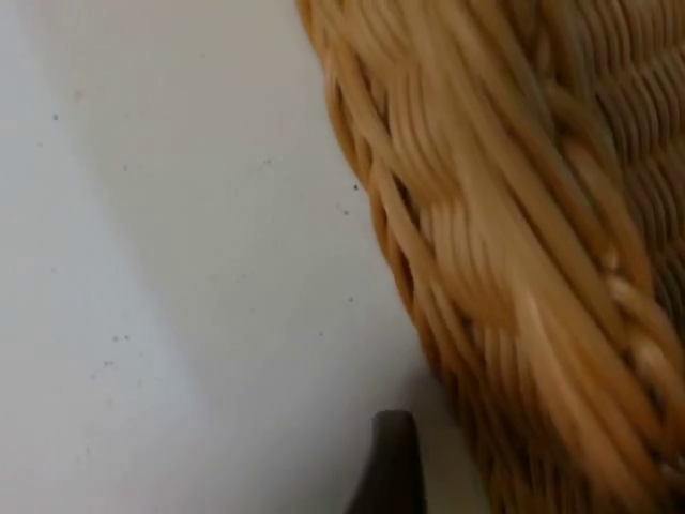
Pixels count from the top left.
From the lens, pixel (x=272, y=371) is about 0.120 m away.
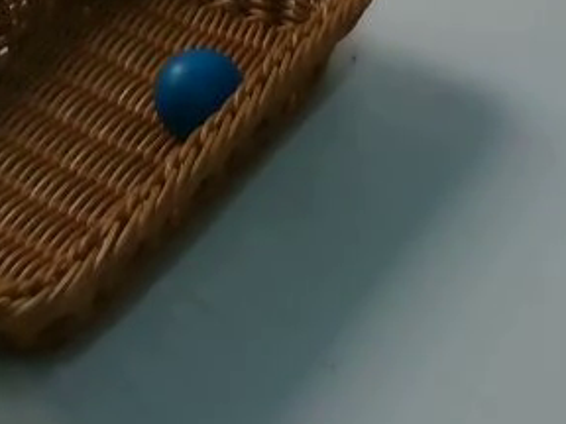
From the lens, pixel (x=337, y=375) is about 0.487 m away.
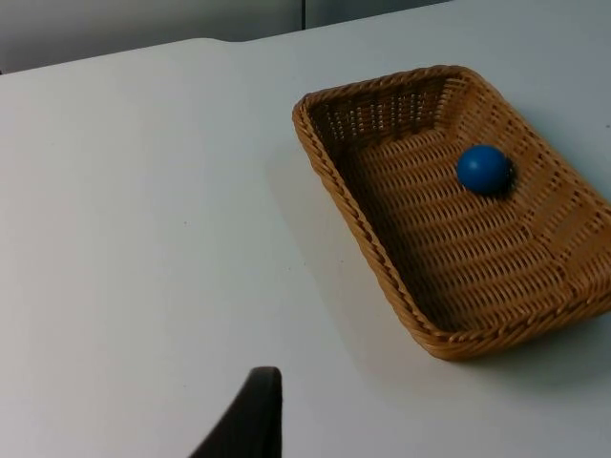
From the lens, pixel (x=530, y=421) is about 0.414 m away.
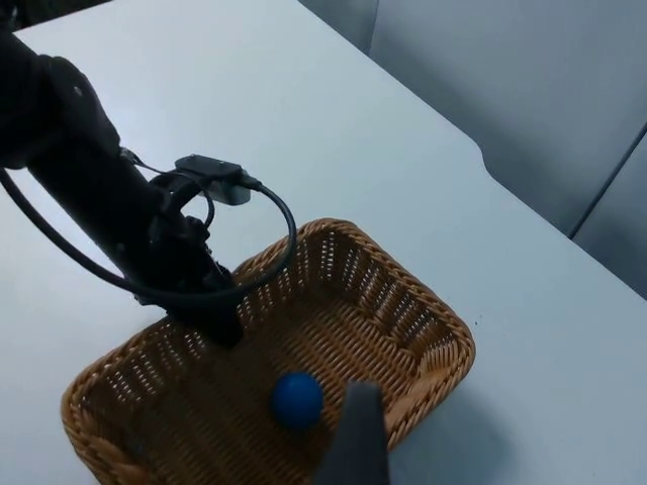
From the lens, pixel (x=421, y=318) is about 0.550 m away.
